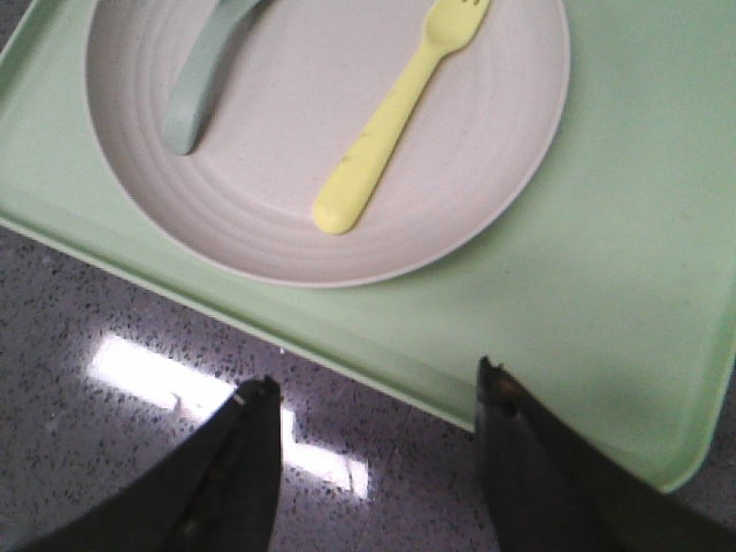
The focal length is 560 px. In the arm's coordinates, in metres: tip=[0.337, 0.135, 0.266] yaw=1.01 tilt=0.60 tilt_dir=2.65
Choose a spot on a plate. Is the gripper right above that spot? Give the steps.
Plate: pixel (311, 69)
Where the gripper would land: (393, 407)
Error right in the image ~ -0.037 m
Error up in the image ~ 0.169 m
Image right, in the arm's axes = (cos(yaw), sin(yaw)) = (cos(1.01), sin(1.01)) = (0.532, 0.847)
Image up, in the arm's axes = (-sin(yaw), cos(yaw)) = (-0.847, 0.532)
Move = error right * image right + error up * image up = -0.037 * (0.532, 0.847) + 0.169 * (-0.847, 0.532) = (-0.163, 0.059) m
Goal = tip + move = (0.337, 0.135) + (-0.163, 0.059) = (0.174, 0.194) m
Distance to move = sqrt((-0.163)**2 + 0.059**2) = 0.173 m
Lined up (within 0.02 m)? 0.173 >= 0.02, so no
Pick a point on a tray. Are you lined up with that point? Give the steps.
Tray: pixel (596, 290)
Where the gripper would land: (393, 407)
Error right in the image ~ 0.097 m
Error up in the image ~ 0.051 m
Image right, in the arm's axes = (cos(yaw), sin(yaw)) = (cos(1.01), sin(1.01)) = (0.532, 0.847)
Image up, in the arm's axes = (-sin(yaw), cos(yaw)) = (-0.847, 0.532)
Move = error right * image right + error up * image up = 0.097 * (0.532, 0.847) + 0.051 * (-0.847, 0.532) = (0.008, 0.109) m
Goal = tip + move = (0.337, 0.135) + (0.008, 0.109) = (0.345, 0.244) m
Distance to move = sqrt(0.008**2 + 0.109**2) = 0.109 m
Lined up (within 0.02 m)? 0.109 >= 0.02, so no
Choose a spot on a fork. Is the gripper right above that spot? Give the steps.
Fork: pixel (453, 20)
Where the gripper would land: (393, 407)
Error right in the image ~ 0.037 m
Error up in the image ~ 0.192 m
Image right, in the arm's axes = (cos(yaw), sin(yaw)) = (cos(1.01), sin(1.01)) = (0.532, 0.847)
Image up, in the arm's axes = (-sin(yaw), cos(yaw)) = (-0.847, 0.532)
Move = error right * image right + error up * image up = 0.037 * (0.532, 0.847) + 0.192 * (-0.847, 0.532) = (-0.143, 0.133) m
Goal = tip + move = (0.337, 0.135) + (-0.143, 0.133) = (0.194, 0.268) m
Distance to move = sqrt((-0.143)**2 + 0.133**2) = 0.195 m
Lined up (within 0.02 m)? 0.195 >= 0.02, so no
